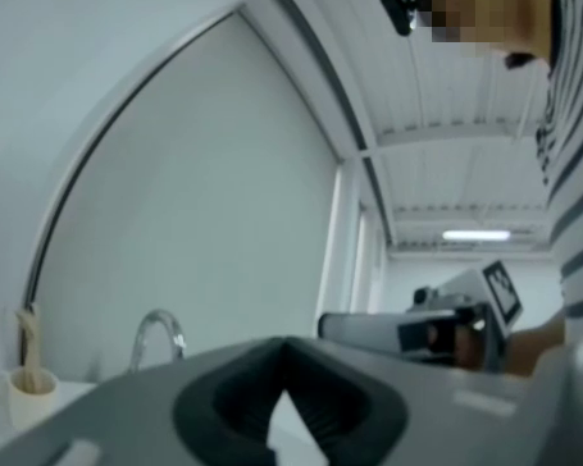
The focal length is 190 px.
Next, the distance between the surface at column 200, row 291 and the surface at column 106, row 165. Use a full sentence. -> The segment joining the surface at column 200, row 291 and the surface at column 106, row 165 has a length of 1.6 ft.
Work out how far the surface at column 417, row 246 is from the camera's viewpoint. Use a full sentence. -> From the viewpoint of this photo, the surface at column 417, row 246 is 13.0 ft away.
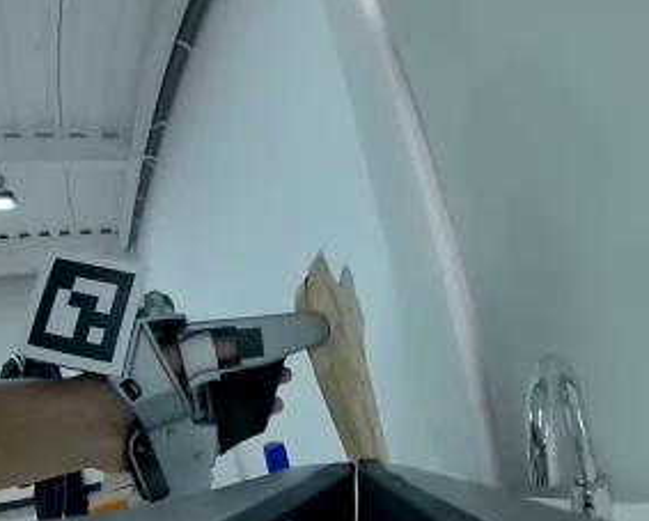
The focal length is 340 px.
Next, the distance between the surface at column 230, row 134 and the surface at column 115, row 28. Use a full sentence. -> The segment joining the surface at column 230, row 134 and the surface at column 115, row 28 has a length of 4.1 ft.
Work out how far the surface at column 491, row 327 is from the camera's viewpoint. Use a full sentence. -> From the viewpoint of this photo, the surface at column 491, row 327 is 1.8 ft away.
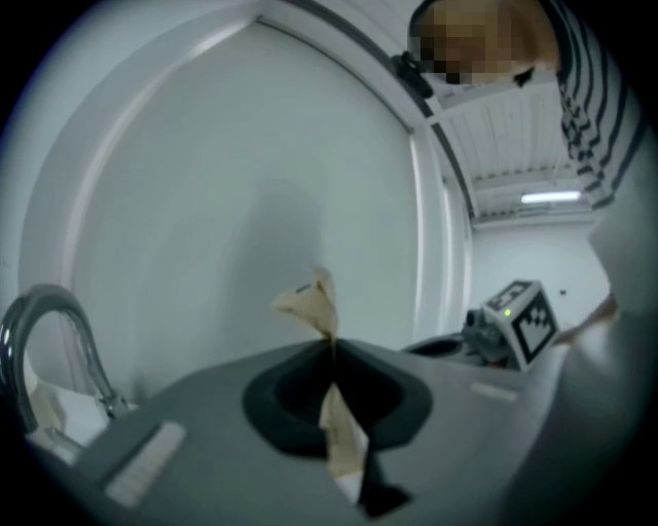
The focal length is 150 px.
Next, the distance between the surface at column 273, row 337 and the surface at column 442, row 135. Use a full sentence. -> The segment joining the surface at column 273, row 337 and the surface at column 442, row 135 has a length of 7.2 ft.
Work out how far the surface at column 418, row 324 is from the camera's viewpoint. Use a full sentence. -> From the viewpoint of this photo, the surface at column 418, row 324 is 3.2 ft away.
